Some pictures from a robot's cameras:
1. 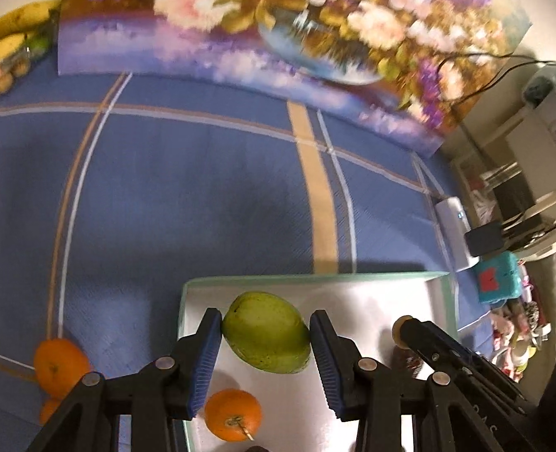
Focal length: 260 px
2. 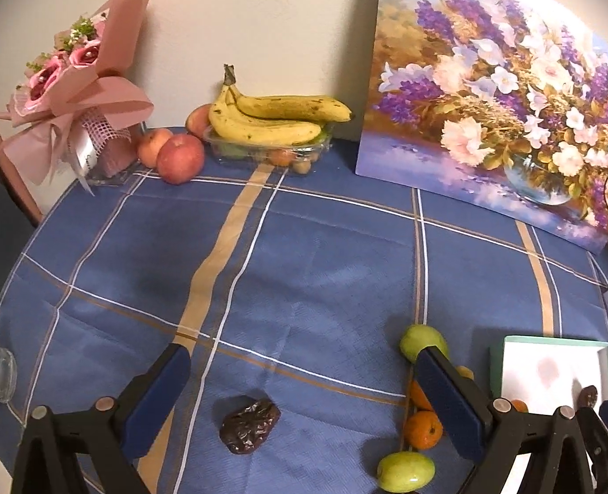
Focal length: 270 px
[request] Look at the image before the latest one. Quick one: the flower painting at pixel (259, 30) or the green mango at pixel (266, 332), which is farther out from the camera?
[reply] the flower painting
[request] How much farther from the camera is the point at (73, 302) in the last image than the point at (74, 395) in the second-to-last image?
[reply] 206 mm
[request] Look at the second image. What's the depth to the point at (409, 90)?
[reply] around 295 mm
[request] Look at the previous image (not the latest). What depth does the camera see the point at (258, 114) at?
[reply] around 256 mm
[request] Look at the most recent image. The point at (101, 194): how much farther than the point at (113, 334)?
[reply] around 139 mm
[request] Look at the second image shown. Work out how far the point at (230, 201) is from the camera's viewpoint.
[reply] around 350 mm
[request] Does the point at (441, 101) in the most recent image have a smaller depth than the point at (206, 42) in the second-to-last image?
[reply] no
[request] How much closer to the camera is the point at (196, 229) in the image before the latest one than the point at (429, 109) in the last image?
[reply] 126 mm
